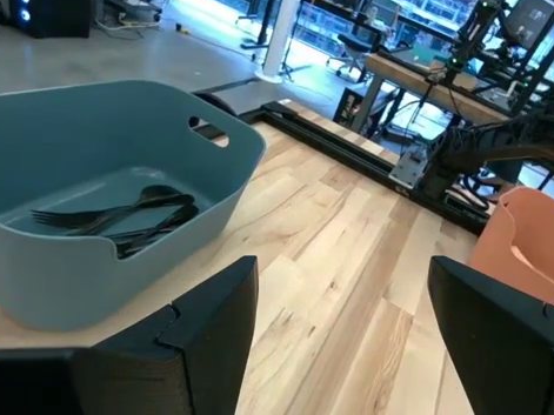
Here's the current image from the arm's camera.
distance from fingertips to the rounded teal plastic bin seen at 55,149 in mm? Roughly is fine. Number only.
=> 384
